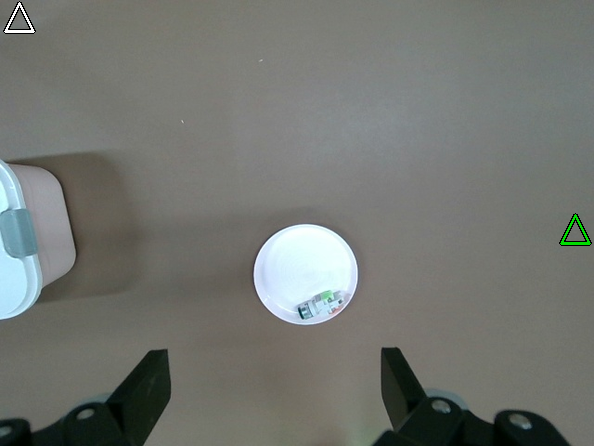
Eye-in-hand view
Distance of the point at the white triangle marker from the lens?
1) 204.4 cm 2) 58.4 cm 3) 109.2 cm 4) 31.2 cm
2
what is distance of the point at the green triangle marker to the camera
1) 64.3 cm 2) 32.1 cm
1
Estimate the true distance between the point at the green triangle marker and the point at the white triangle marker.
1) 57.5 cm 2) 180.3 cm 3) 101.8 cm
3
